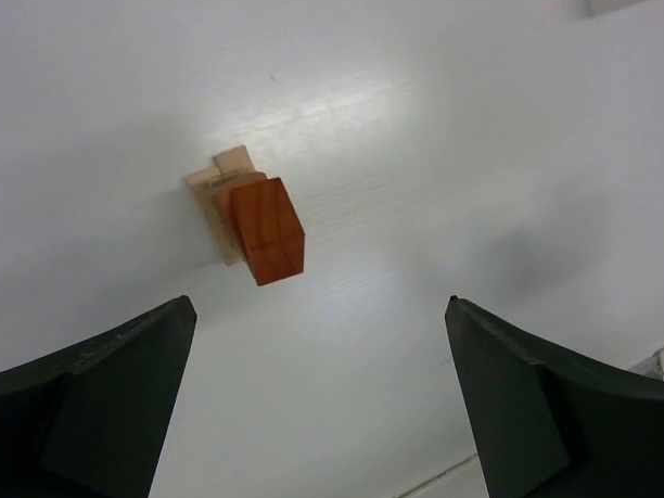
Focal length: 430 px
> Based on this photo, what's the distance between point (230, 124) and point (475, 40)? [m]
0.226 m
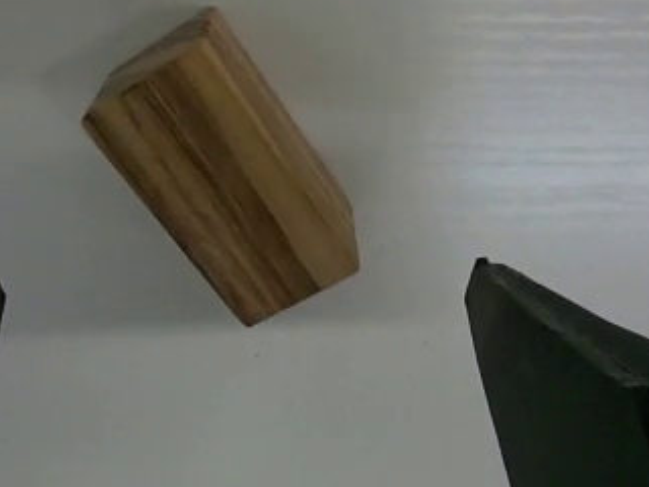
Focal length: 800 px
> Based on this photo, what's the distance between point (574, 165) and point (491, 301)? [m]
0.072 m
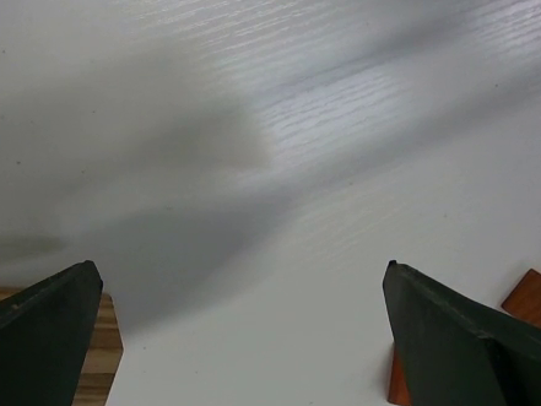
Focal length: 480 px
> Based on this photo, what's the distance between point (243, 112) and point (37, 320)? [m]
0.090 m
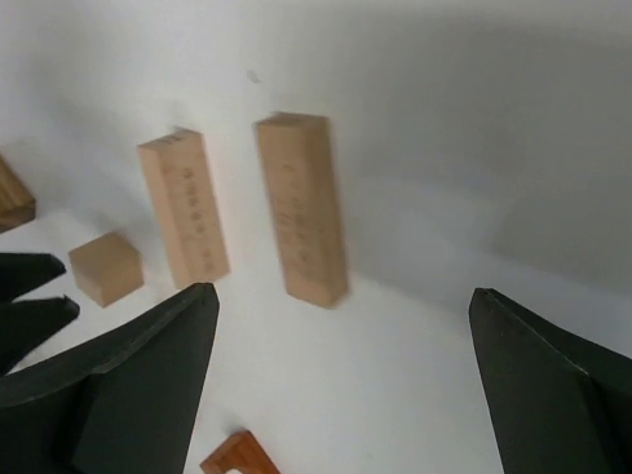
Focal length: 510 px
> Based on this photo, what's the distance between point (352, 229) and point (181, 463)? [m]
0.103 m
